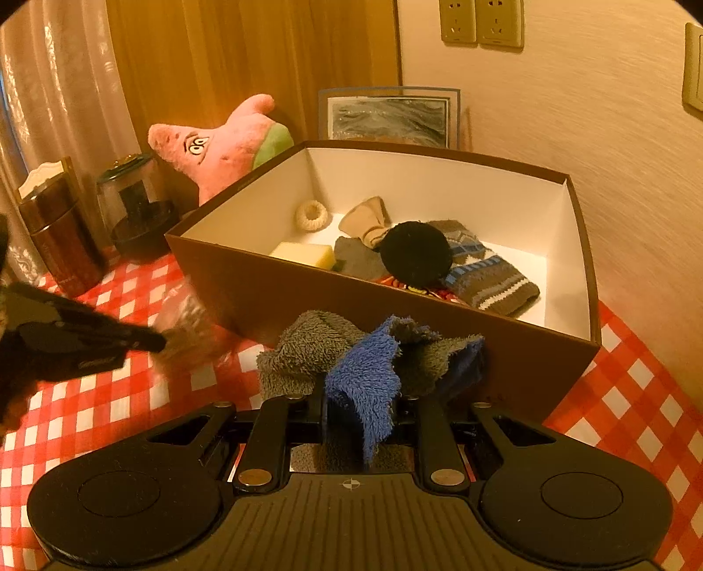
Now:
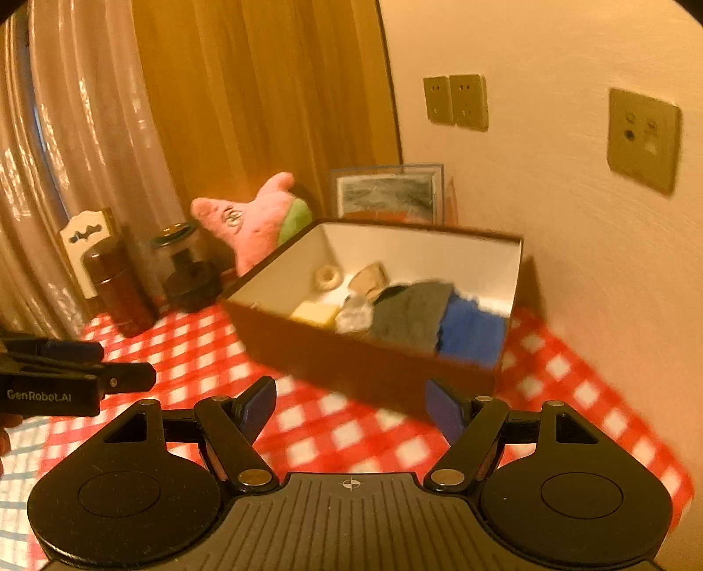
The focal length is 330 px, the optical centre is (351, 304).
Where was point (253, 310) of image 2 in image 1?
[213, 249]
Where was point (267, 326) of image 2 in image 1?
[230, 271]
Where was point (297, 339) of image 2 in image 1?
[275, 289]
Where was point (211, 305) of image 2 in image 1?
[167, 252]
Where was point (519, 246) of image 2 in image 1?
[563, 185]
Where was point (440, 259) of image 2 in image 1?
[461, 195]
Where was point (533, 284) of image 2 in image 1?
hidden
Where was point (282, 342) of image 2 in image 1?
[253, 295]
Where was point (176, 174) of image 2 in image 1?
[134, 98]
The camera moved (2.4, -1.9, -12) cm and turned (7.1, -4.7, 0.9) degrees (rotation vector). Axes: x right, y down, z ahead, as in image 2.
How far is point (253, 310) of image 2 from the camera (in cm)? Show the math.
Same point in image 1: (213, 249)
Lens distortion: too large to triangulate
Estimated depth ≈ 36.4 cm
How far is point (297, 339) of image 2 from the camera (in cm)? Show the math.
Same point in image 1: (275, 289)
Lens distortion: small
With the camera's turn undone = (275, 289) rotated by (-7.1, 4.7, -0.9) degrees = (303, 331)
Parallax in y = 331 − 339 = -8 px, too small to triangulate
Estimated depth ≈ 35.2 cm
